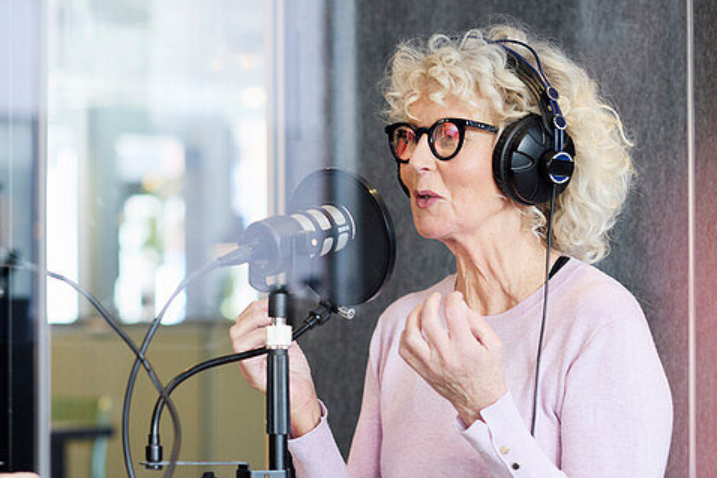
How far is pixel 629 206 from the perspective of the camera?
2.08 meters

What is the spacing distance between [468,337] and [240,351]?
281mm

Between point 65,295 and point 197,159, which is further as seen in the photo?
point 197,159

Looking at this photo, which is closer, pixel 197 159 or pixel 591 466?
pixel 591 466

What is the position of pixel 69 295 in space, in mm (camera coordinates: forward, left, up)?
(1974, 366, -71)

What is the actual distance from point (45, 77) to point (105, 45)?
3.13 feet

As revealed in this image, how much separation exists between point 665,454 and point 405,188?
17.8 inches

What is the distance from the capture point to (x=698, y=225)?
216 cm

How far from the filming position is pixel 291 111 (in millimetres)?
2142

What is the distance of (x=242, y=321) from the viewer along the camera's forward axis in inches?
74.4

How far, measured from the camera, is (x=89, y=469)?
6.97 feet

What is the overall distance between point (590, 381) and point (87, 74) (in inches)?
56.8

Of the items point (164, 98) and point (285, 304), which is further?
point (164, 98)

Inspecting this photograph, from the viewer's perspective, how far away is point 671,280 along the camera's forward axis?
2.11 metres

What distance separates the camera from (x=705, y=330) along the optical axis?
2.15 m

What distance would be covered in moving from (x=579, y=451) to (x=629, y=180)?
1.35ft

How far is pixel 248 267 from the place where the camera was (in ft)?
6.34

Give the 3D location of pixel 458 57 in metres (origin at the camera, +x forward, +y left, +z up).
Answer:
(2.02, -0.12, 0.23)

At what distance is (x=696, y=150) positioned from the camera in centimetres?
218

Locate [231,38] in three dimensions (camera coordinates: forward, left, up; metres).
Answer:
(2.50, 0.20, 0.32)

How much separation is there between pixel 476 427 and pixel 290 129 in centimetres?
56
